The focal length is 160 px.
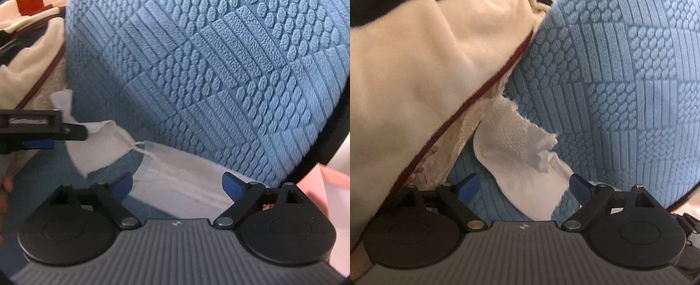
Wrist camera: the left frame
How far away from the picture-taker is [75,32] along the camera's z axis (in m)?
0.16

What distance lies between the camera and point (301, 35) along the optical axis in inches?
3.17

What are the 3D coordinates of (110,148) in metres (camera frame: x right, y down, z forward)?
(-0.104, 0.018, 0.225)

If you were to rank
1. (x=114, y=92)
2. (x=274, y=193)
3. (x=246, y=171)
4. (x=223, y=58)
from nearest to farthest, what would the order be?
(x=274, y=193), (x=223, y=58), (x=246, y=171), (x=114, y=92)

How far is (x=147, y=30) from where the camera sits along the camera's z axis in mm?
135

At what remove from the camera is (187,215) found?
17.7 cm

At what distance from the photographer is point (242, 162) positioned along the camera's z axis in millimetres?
171

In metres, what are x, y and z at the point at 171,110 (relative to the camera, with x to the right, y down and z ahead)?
(-0.010, -0.029, 0.180)

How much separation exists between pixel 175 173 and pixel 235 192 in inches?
4.32

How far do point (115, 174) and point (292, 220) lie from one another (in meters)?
0.21

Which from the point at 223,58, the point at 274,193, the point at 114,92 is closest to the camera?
the point at 274,193

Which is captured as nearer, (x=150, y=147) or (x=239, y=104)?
(x=239, y=104)

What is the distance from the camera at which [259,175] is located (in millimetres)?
165

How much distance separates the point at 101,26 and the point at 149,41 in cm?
7.6

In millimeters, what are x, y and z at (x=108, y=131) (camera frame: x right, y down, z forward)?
(-110, -8, 233)

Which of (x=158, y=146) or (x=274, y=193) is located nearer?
(x=274, y=193)

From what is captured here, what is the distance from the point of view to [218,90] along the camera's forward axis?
0.474 feet

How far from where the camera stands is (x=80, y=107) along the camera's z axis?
23.5cm

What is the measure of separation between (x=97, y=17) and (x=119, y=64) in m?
0.07

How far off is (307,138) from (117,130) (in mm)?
244

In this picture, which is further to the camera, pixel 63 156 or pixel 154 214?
pixel 63 156

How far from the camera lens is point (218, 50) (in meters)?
0.12

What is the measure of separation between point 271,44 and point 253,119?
0.07 m
